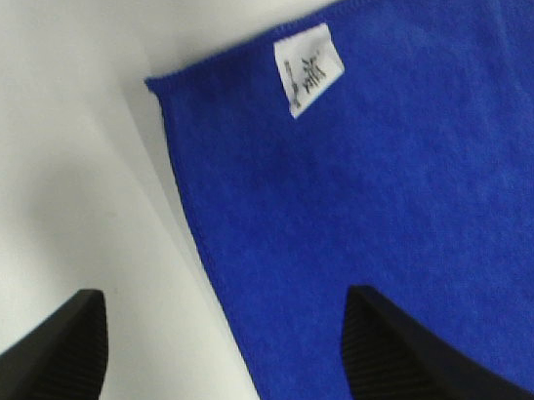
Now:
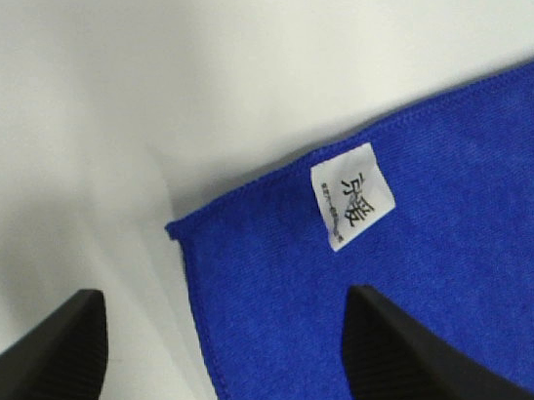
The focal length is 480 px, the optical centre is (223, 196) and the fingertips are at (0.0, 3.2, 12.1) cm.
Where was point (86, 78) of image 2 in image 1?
out of view
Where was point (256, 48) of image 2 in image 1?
out of view
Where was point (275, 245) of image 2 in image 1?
[245, 118]
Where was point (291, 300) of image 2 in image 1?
[259, 167]
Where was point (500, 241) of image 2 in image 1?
[445, 121]
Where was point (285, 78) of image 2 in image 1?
out of view
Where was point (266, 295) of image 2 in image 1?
[237, 162]
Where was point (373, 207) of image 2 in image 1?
[325, 73]
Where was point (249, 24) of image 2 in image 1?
out of view
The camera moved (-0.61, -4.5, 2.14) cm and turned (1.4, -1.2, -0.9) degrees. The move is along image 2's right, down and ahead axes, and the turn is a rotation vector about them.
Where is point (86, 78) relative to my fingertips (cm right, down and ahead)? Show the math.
Match in image 1: out of view, so can't triangulate
Estimated depth: about 15.5 cm
Right of the camera = (x - centre x) * depth / focal length = (86 - 223) * 15.5 / 480 = -4.4 cm
Down from the camera = (y - centre y) * depth / focal length = (78 - 196) * 15.5 / 480 = -3.8 cm
Offset = (right, down, depth) - fingertips = (-4.4, -3.8, 15.5) - (0.0, 3.2, 12.1) = (-4.4, -7.0, 3.4) cm
If I closed now, would that point be between the fingertips? no
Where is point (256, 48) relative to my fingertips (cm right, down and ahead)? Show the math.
Match in image 1: out of view, so can't triangulate
Estimated depth: about 16.7 cm
Right of the camera = (x - centre x) * depth / focal length = (256 - 223) * 16.7 / 480 = 1.1 cm
Down from the camera = (y - centre y) * depth / focal length = (48 - 196) * 16.7 / 480 = -5.1 cm
Offset = (right, down, depth) - fingertips = (1.1, -5.1, 16.7) - (0.0, 3.2, 12.1) = (1.1, -8.3, 4.6) cm
If I closed now, would that point be between the fingertips? no
